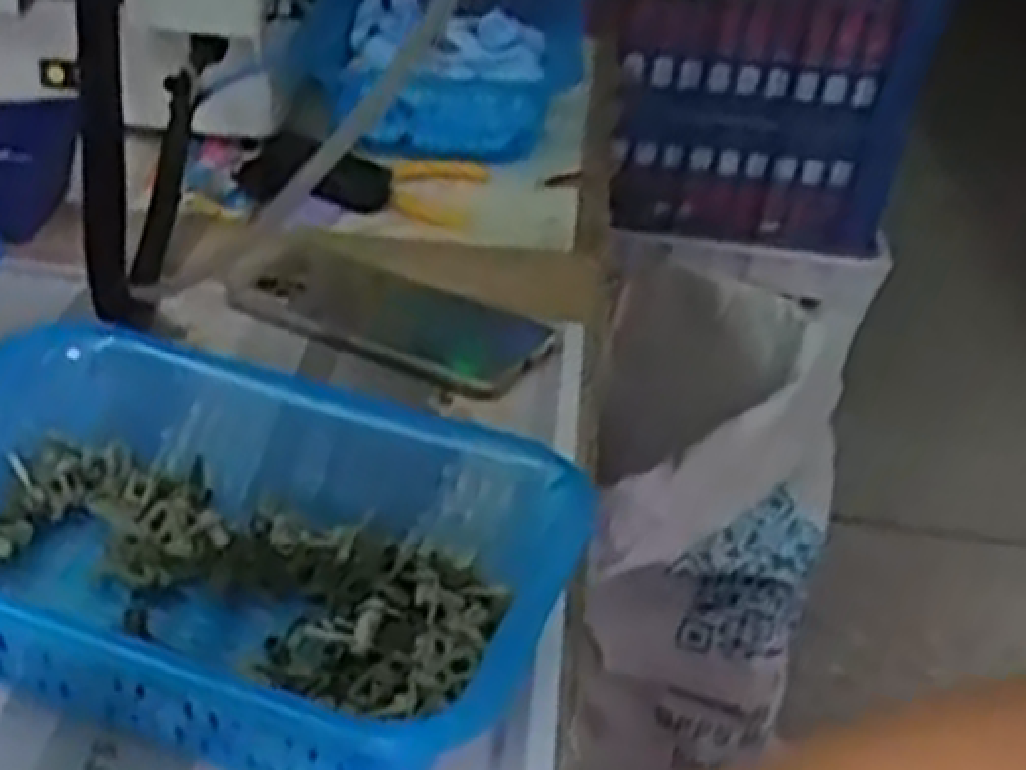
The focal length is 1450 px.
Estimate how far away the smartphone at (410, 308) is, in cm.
75.8
